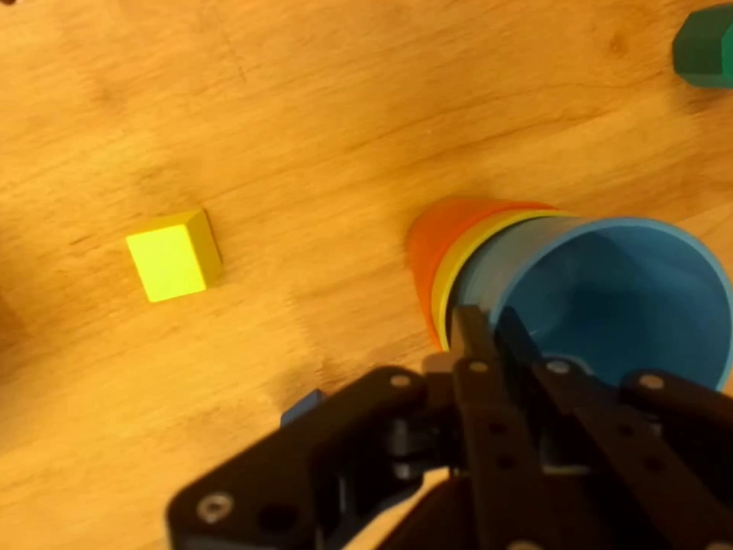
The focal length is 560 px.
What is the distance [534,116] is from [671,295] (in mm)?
147

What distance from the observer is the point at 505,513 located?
2.93 inches

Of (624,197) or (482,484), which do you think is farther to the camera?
(624,197)

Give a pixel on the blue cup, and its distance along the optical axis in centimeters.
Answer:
(611, 302), 20.8 centimeters

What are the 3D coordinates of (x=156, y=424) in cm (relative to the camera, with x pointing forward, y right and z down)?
(33.2, -12.3, 8.8)

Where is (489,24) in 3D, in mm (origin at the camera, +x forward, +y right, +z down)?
(274, 60, -123)

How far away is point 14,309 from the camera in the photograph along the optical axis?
29.6cm

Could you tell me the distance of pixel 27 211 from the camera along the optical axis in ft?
0.915

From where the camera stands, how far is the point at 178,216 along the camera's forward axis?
282 mm

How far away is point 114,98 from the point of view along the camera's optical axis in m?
0.266

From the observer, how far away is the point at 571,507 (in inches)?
3.39

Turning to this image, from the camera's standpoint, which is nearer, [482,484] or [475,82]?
[482,484]

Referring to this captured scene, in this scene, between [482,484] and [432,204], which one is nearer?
[482,484]

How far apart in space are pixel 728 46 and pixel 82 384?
0.369m

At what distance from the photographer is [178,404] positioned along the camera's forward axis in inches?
12.94

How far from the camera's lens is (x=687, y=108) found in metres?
0.301

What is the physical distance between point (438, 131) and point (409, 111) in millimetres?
18

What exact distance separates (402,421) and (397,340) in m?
0.215
